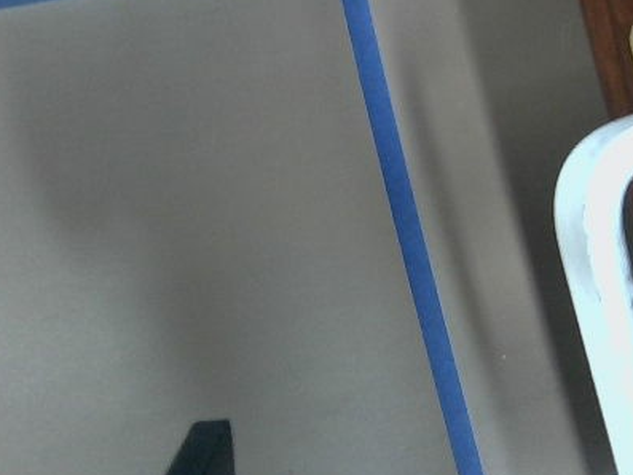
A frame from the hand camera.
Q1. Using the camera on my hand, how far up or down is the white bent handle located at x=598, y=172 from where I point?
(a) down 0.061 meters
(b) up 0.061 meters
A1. b

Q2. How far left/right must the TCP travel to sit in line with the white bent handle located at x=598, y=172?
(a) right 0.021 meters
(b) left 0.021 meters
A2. a

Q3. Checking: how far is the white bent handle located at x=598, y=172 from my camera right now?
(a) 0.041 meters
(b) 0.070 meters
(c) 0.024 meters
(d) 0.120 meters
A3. d

